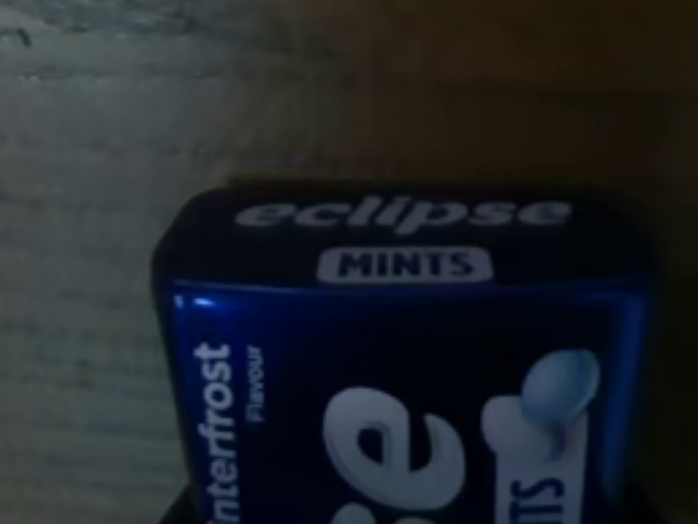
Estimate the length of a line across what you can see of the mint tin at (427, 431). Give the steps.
Actual span ≈ 3.4 cm
Endpoints: (183, 431), (631, 431)
Span in pixels = 631 - 183 = 448 px
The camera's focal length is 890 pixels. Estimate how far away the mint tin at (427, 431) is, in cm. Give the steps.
Depth = focal length * actual span / span in pixels = 890 * 3.4 / 448 = 6.8 cm
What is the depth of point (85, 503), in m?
0.095
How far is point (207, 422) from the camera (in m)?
0.065
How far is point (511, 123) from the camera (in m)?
0.082
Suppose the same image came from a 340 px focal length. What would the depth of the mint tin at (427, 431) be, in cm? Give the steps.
Depth = focal length * actual span / span in pixels = 340 * 3.4 / 448 = 2.6 cm
